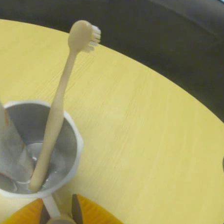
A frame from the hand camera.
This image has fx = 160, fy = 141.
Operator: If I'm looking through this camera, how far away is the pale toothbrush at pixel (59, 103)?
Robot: 107 mm
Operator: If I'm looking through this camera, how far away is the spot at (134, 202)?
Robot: 185 mm
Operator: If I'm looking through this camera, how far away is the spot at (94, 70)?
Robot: 307 mm
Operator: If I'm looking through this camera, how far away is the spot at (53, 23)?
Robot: 466 mm
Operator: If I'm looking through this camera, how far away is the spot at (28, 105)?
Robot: 113 mm
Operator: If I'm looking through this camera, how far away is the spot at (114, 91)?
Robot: 287 mm
